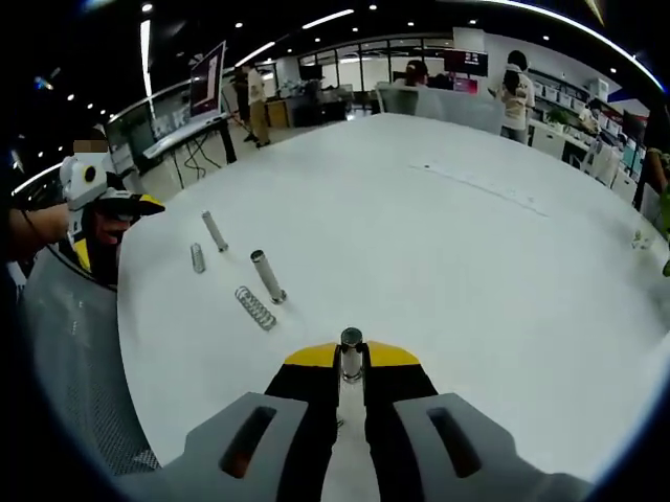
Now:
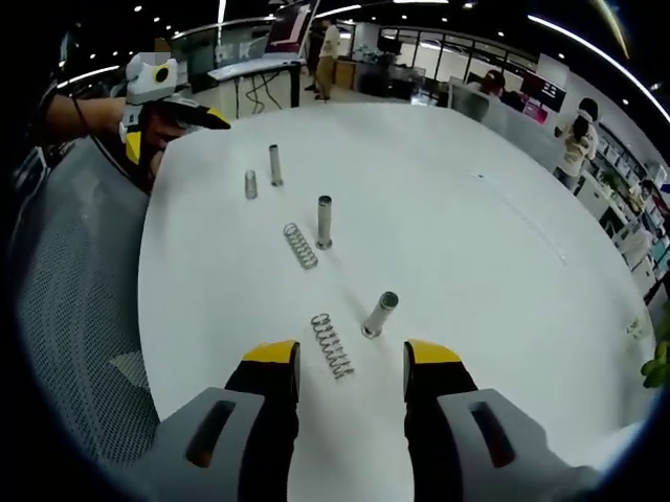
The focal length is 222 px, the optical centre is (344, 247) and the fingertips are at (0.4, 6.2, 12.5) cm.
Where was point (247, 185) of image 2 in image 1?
[194, 260]
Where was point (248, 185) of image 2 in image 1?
[195, 259]
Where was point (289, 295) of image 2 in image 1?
[257, 360]
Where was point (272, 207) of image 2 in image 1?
[223, 274]
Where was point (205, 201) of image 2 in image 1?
[163, 287]
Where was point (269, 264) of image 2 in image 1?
[231, 334]
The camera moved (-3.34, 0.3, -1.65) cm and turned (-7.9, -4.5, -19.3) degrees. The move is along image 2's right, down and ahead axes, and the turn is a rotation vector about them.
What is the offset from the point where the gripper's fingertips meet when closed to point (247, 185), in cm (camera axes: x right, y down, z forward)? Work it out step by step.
Match in image 1: (194, 260)
Lens distortion: too large to triangulate
Depth by eye ≈ 26.6 cm
Right of the camera ≈ -12.8 cm
Down from the camera ≈ -8.2 cm
Offset = (right, down, depth) − fingertips = (-12.8, -8.2, 26.6) − (0.4, 6.2, 12.5) = (-13.2, -14.4, 14.1) cm
Would closing now pinch that exact spot? no
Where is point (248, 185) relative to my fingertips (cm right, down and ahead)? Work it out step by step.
Match in image 1: (195, 259)
Lens distortion: too large to triangulate
Depth by eye ≈ 26.6 cm
Right of the camera ≈ -12.6 cm
Down from the camera ≈ -8.2 cm
Offset = (right, down, depth) − fingertips = (-12.6, -8.2, 26.6) − (0.4, 6.2, 12.5) = (-13.0, -14.4, 14.1) cm
Would closing now pinch that exact spot? no
